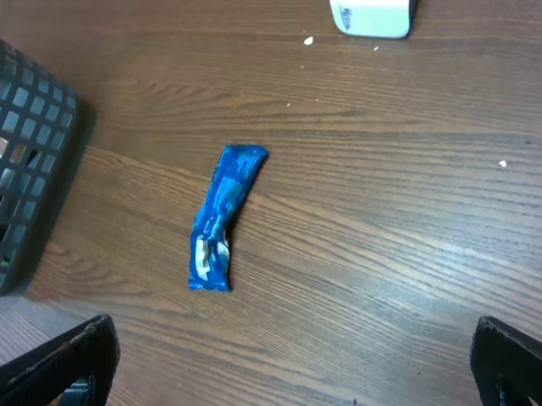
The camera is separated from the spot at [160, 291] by 0.477 m.
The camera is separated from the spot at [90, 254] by 0.548 m.
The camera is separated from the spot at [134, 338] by 0.478 m.
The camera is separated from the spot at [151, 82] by 0.576 m.
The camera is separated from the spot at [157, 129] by 0.548 m.
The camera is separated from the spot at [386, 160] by 0.386 m.
